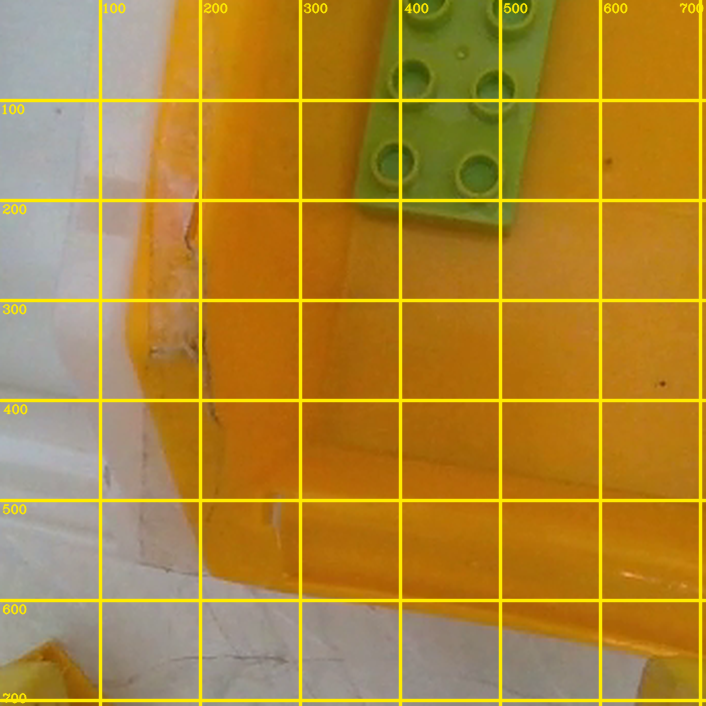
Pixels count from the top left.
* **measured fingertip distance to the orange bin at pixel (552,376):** 0.09 meters
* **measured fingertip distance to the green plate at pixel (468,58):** 0.12 meters
